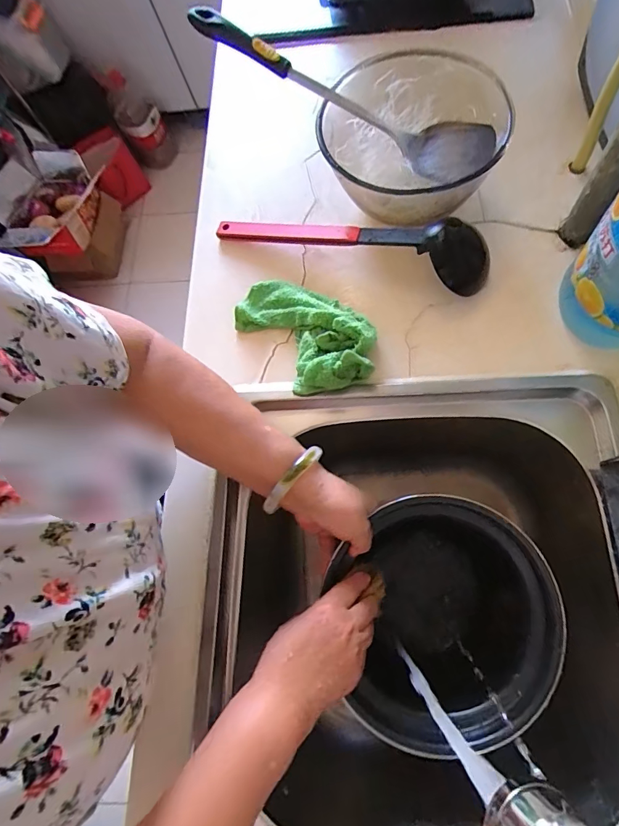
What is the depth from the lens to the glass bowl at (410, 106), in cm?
48.5
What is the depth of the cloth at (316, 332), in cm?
45.7
